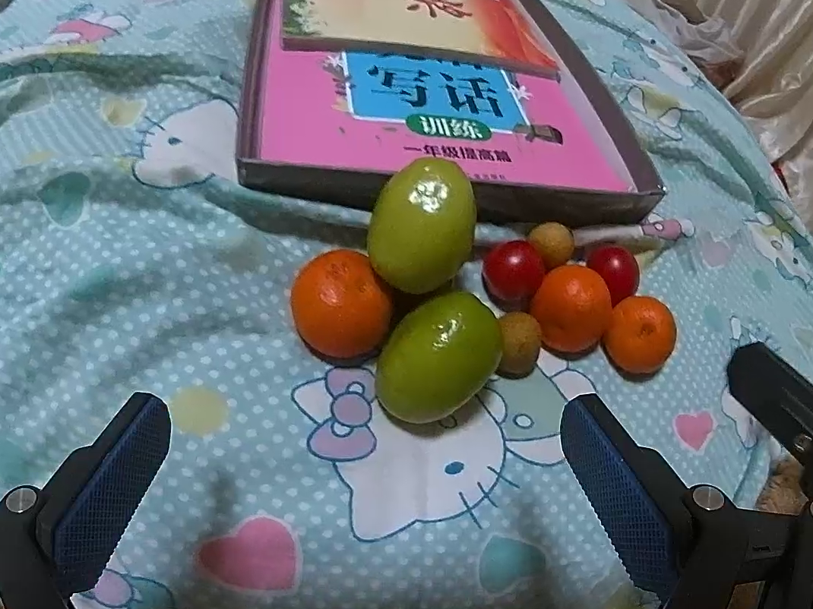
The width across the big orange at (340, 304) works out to 3.8 cm.
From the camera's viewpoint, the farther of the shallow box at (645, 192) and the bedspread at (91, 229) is the shallow box.
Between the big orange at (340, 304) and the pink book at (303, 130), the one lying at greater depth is the pink book.
